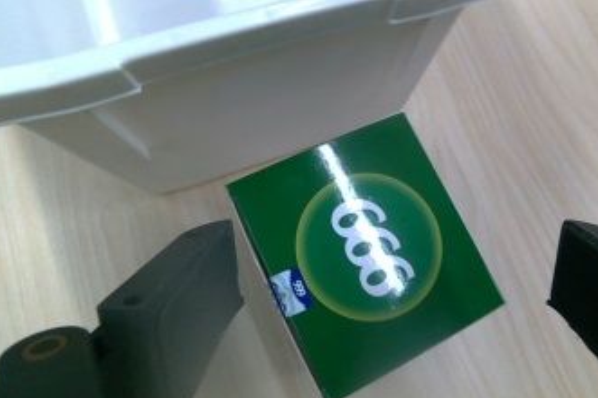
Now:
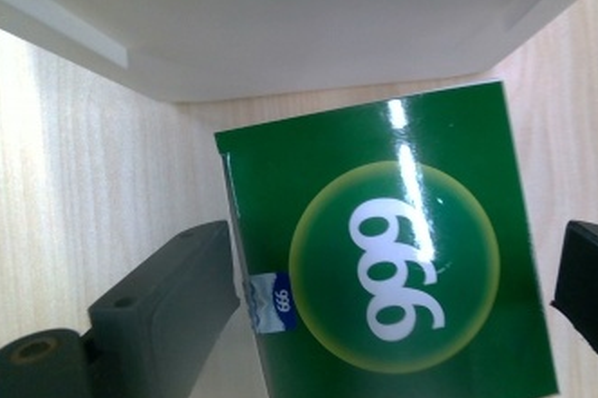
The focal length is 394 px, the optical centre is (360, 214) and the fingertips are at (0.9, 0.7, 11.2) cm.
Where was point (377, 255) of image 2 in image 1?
[356, 239]
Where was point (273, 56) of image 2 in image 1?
[247, 132]
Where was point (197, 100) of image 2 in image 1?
[183, 186]
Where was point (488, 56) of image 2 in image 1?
[392, 105]
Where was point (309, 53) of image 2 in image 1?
[272, 125]
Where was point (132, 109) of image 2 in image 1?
[128, 208]
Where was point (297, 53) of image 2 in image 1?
[263, 126]
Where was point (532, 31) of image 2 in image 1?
[416, 78]
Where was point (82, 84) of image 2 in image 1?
[81, 201]
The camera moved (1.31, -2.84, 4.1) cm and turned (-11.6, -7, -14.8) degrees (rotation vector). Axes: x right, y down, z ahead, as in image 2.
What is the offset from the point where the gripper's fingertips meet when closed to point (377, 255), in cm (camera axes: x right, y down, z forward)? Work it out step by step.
Match in image 1: (356, 239)
Lens distortion: small
Without the rotation = (356, 239) rotated by (11.6, 7, 14.8) degrees = (408, 164)
Shift in y = 164 - 255 = -91 px
Pixels from centre = 164 - 214 = -50 px
Depth = (focal length * move down - pixels from centre * move ahead) / shift = (394 * (-2.84) - (-50) * 4.1) / (-91) = (-1118.96 - (-205)) / (-91) = -913.96 / (-91) = 10.0 cm
Right of the camera = (x - centre x) * depth / focal length = (377 - 360) * 10.0 / 394 = 0.4 cm
Down from the camera = (y - centre y) * depth / focal length = (255 - 214) * 10.0 / 394 = 1.0 cm
Offset = (right, down, depth) - fingertips = (0.4, 1.0, 10.0) - (0.9, 0.7, 11.2) = (-0.5, 0.3, -1.2) cm
Between the fingers? yes
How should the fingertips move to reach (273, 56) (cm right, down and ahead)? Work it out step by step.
Match in image 1: (247, 132)
Lens distortion: small
Without the rotation = (247, 132) rotated by (11.6, 7, 14.8) degrees = (327, 26)
Shift in x = 327 - 273 = 54 px
Pixels from centre = 327 - 360 = -33 px
Depth = (focal length * move right - pixels from centre * move ahead) / shift = (394 * 1.31 - (-33) * 4.1) / 54 = (516.14 - (-135.3)) / 54 = 651.44 / 54 = 12.1 cm
Right of the camera = (x - centre x) * depth / focal length = (273 - 360) * 12.1 / 394 = -2.7 cm
Down from the camera = (y - centre y) * depth / focal length = (56 - 214) * 12.1 / 394 = -4.9 cm
Offset = (right, down, depth) - fingertips = (-2.7, -4.9, 12.1) - (0.9, 0.7, 11.2) = (-3.6, -5.6, 0.9) cm
Between the fingers? no
